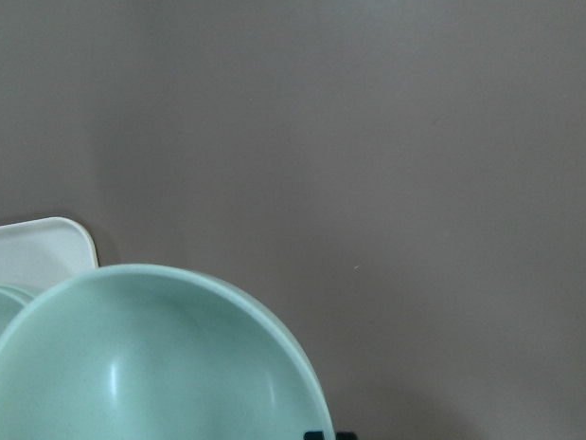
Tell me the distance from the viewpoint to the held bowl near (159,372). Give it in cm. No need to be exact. I'd say 21 centimeters.
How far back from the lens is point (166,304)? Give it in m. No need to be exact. Roughly 0.20 meters from the viewpoint.
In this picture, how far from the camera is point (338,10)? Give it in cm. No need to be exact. The depth is 36 centimeters.
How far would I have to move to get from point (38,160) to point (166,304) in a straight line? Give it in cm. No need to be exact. They're about 29 centimeters apart.
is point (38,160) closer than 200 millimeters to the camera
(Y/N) N
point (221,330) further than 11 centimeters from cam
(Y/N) Y
